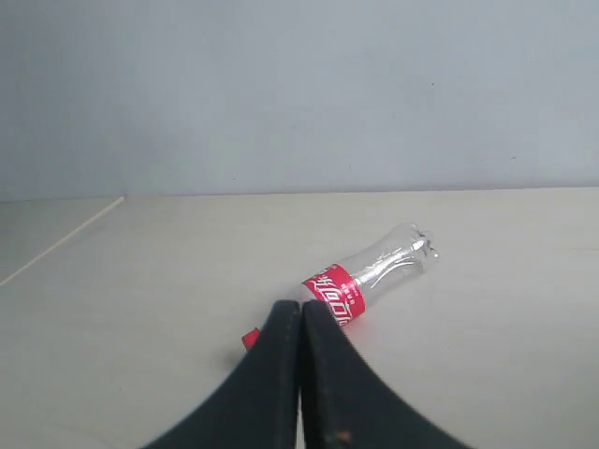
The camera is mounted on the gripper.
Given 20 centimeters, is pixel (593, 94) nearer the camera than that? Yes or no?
No.
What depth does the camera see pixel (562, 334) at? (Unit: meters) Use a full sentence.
Along the camera's viewing axis, pixel (562, 334) is 0.425 meters out.
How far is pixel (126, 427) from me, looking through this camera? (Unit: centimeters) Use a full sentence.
From where the picture was taken, pixel (126, 427) is about 47.4 centimeters away.
